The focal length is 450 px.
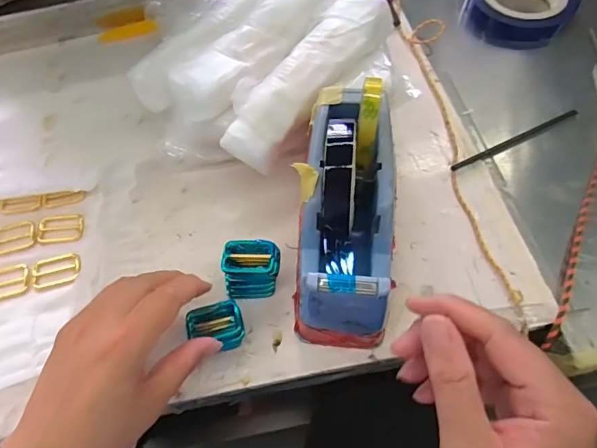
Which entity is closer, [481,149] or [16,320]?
[16,320]

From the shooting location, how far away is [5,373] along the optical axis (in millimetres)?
361

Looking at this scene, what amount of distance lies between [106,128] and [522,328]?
45.4cm

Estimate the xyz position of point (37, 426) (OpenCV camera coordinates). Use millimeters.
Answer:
(-159, 123, 260)

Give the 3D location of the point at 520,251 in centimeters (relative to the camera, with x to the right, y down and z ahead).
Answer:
(19.3, 2.4, 41.9)

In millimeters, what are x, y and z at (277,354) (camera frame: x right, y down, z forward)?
(-19, 109, 380)

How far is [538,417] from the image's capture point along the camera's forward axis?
22.9cm

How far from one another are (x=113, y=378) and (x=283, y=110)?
252mm

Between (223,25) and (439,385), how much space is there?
0.375 metres

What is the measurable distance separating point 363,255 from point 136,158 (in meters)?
0.249

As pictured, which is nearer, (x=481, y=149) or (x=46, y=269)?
(x=46, y=269)

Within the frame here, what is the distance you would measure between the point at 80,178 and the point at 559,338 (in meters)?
0.460

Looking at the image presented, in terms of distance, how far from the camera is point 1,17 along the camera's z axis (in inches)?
21.27

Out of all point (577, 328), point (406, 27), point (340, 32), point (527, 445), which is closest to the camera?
point (527, 445)

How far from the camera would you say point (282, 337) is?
1.263 feet

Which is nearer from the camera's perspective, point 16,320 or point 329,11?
point 16,320

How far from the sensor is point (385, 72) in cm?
43.1

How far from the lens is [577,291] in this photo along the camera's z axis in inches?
15.72

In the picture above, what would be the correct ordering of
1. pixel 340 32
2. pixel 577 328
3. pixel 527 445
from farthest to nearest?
pixel 340 32, pixel 577 328, pixel 527 445

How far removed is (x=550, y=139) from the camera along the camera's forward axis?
639 mm

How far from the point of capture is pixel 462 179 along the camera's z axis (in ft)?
1.488

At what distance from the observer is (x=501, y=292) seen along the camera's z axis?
39.8 cm

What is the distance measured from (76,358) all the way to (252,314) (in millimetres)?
164
